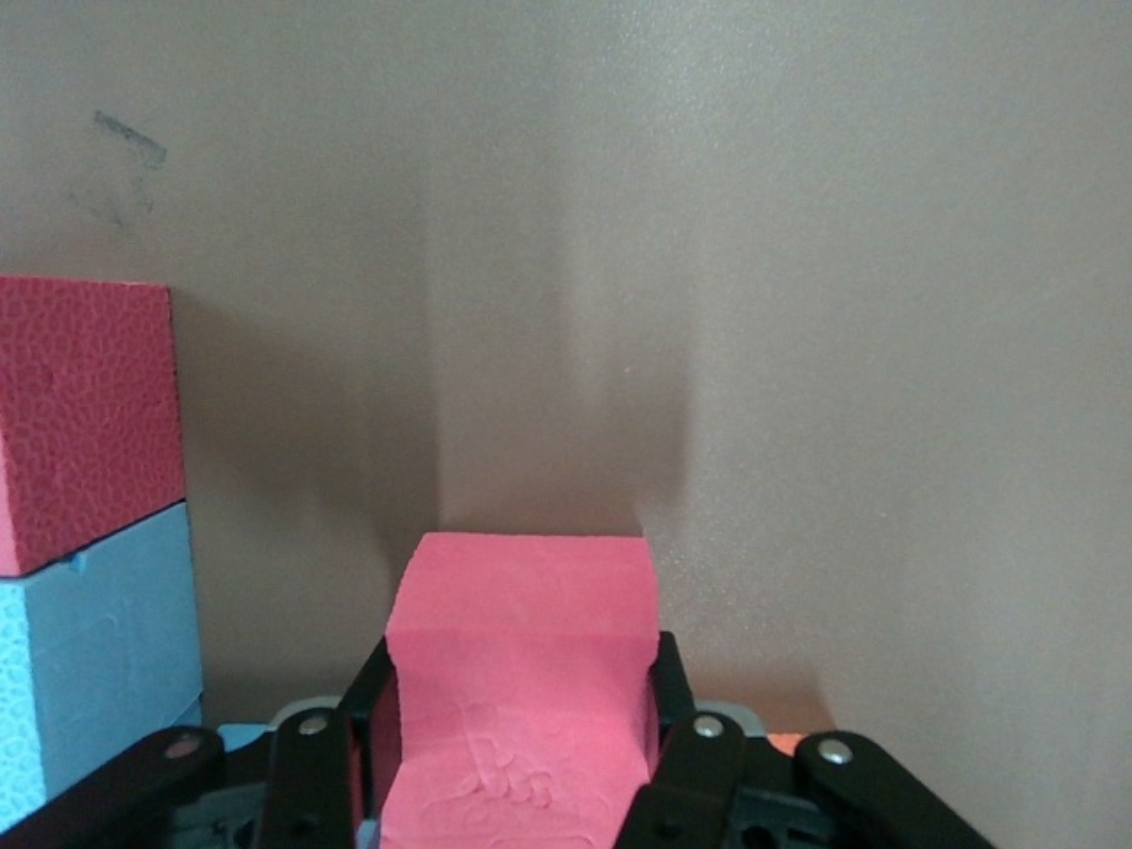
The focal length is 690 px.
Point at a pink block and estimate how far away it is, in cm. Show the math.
Position in the image: (89, 372)
Edges: (91, 283), (91, 542)
Span in the image = 542 - 283 = 259 px
Actual span ≈ 5.8 cm
Distance = focal length * actual span / span in the image = 690 * 5.8 / 259 = 15.5 cm
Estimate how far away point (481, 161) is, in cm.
17.6
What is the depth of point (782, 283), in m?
0.18
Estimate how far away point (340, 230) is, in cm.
17.9
